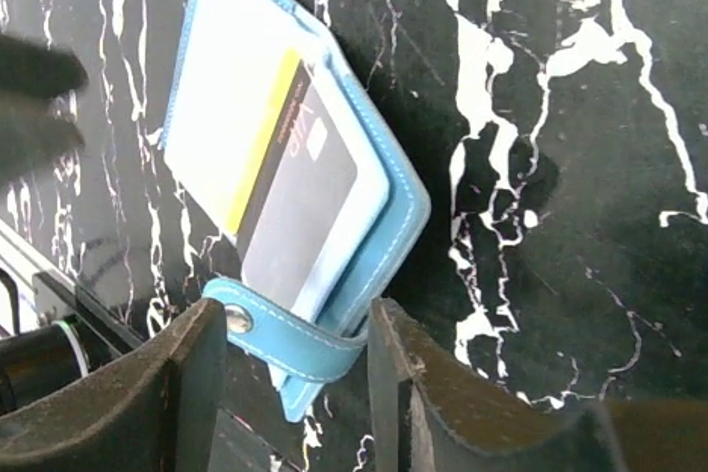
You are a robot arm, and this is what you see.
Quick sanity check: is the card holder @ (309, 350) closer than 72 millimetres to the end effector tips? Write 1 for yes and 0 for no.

1

